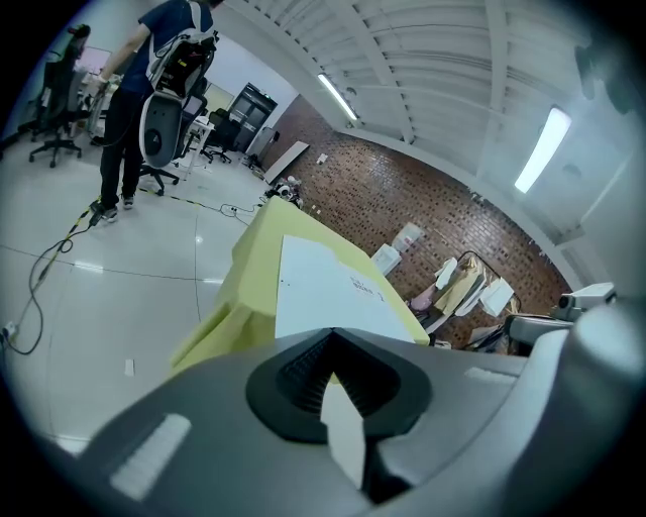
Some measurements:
Question: Estimate the real-world distance between pixel x=350, y=146 and pixel x=304, y=189.
Answer: ~5.4 feet.

Question: Distance of pixel x=250, y=179 from the lens?
Answer: ~11.4 feet.

Question: In this picture, how far from the camera is pixel x=304, y=189?
Answer: ~13.0 feet.

Question: What's the z-distance of pixel x=396, y=206 from the camera?
Answer: ~8.2 feet.

Question: Quick check: how far is pixel x=347, y=120 from pixel x=393, y=224?
Answer: ~10.7 feet.

